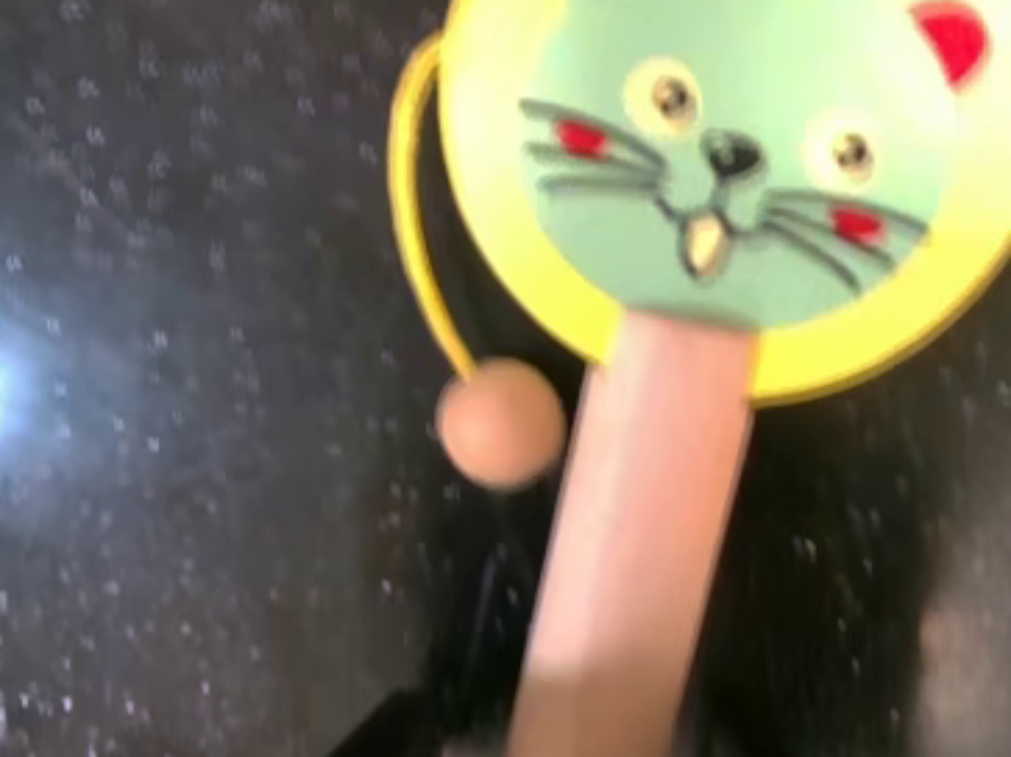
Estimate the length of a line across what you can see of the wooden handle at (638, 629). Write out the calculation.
Real size ≈ 1.4 cm
Edges: (539, 607), (694, 642)
Size in pixels = √((694 - 539)² + (642 - 607)²) = 159 px
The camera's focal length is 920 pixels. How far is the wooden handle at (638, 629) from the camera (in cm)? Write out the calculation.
Distance = focal length · real size / size in pixels = 920 · 1.4 / 159 = 8.1 cm
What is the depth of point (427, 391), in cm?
9.4
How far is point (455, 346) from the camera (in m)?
0.09
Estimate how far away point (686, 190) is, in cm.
7.3
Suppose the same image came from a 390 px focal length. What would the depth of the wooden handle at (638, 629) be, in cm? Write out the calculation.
Distance = focal length · real size / size in pixels = 390 · 1.4 / 159 = 3.4 cm
